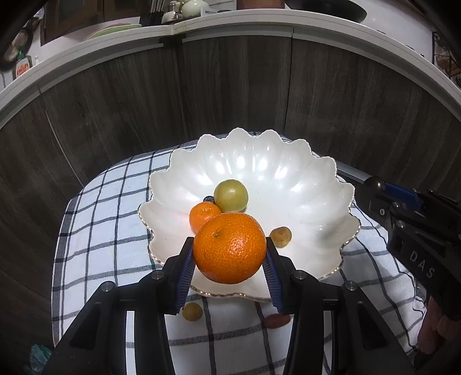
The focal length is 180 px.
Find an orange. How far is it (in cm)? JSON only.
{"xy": [229, 245], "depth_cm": 9.1}
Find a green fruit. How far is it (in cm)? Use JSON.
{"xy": [231, 194], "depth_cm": 23.4}
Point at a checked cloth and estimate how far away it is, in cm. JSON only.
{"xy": [103, 240], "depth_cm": 23.7}
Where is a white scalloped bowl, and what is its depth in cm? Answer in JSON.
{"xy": [295, 189], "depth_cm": 28.5}
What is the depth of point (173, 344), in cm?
14.3
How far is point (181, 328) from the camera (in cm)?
15.8
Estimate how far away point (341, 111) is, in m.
0.34
